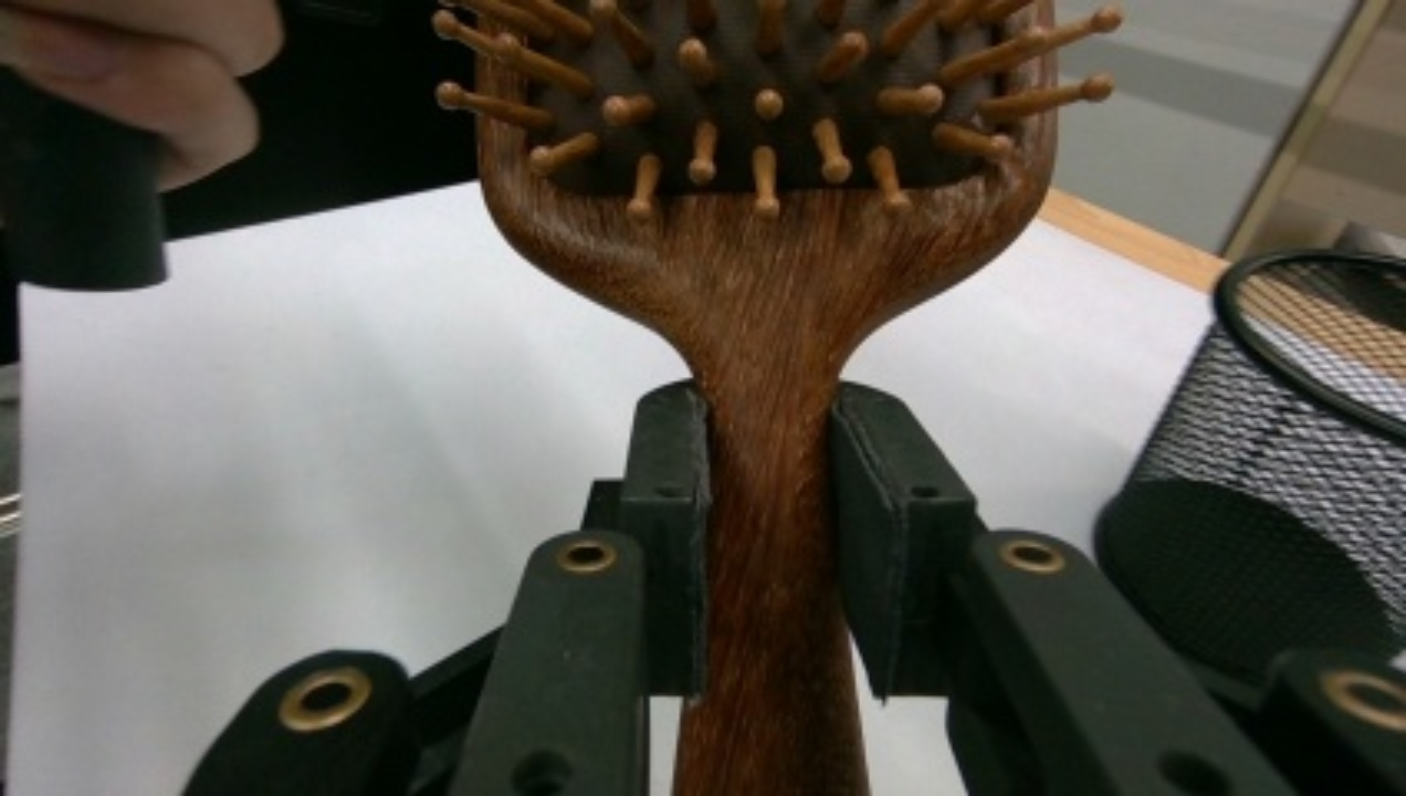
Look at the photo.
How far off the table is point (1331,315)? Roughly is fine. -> ~3 inches
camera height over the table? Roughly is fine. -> ~8 inches
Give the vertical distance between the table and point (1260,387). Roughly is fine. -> ~3 inches
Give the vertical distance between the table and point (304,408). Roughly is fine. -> ~0 inches
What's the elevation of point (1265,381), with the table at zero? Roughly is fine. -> ~4 inches
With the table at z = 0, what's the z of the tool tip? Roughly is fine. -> ~5 inches
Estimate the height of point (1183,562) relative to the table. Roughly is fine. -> ~1 inch
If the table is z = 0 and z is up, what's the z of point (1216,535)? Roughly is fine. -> ~2 inches
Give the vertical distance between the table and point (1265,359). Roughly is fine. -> ~4 inches
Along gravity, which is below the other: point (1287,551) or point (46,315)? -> point (46,315)
